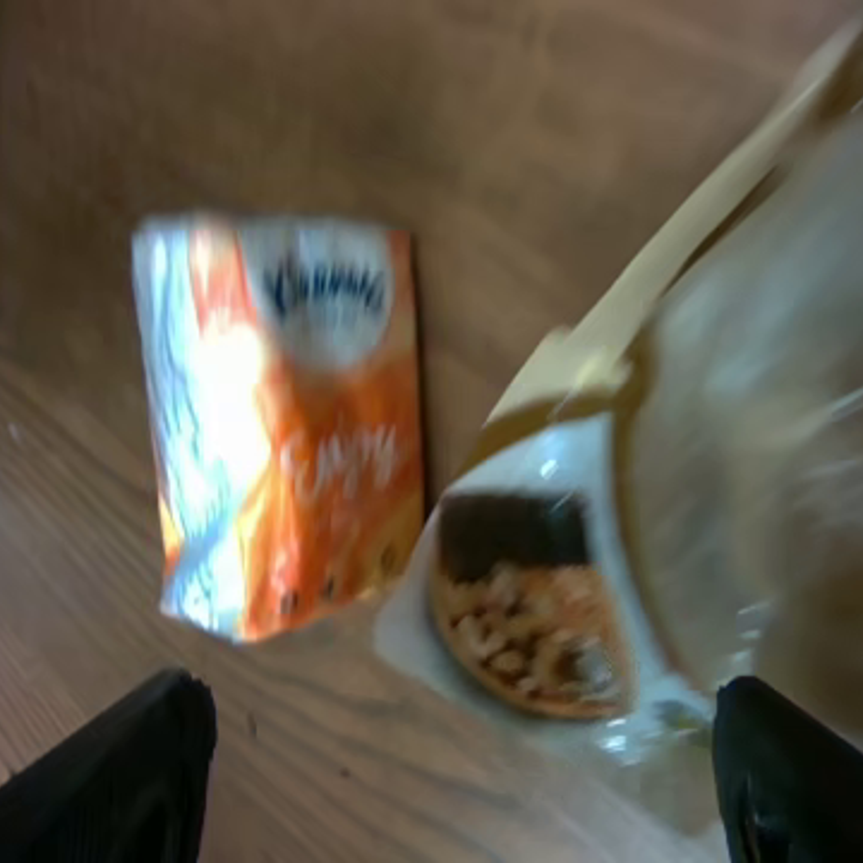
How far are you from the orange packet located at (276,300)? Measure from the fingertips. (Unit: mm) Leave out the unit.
76
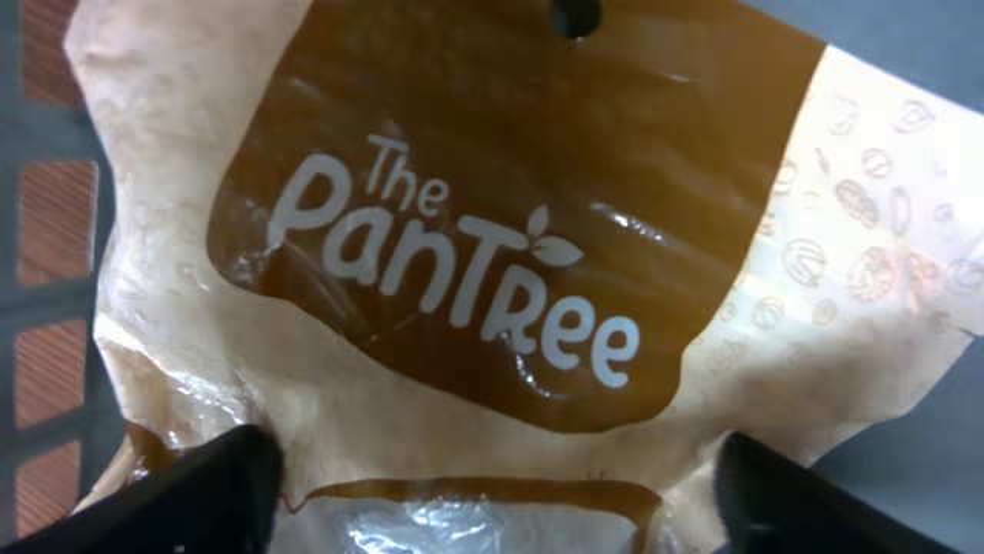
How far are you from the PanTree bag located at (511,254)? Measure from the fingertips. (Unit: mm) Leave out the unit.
40
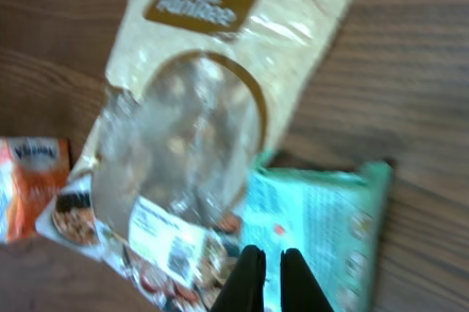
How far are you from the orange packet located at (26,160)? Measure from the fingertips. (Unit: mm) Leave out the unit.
244
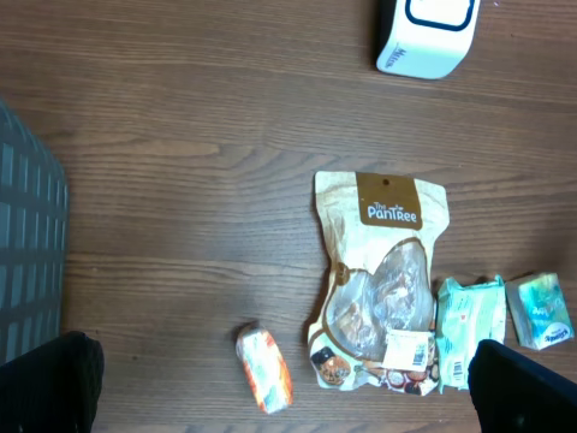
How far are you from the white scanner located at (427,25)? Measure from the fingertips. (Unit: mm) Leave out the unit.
405
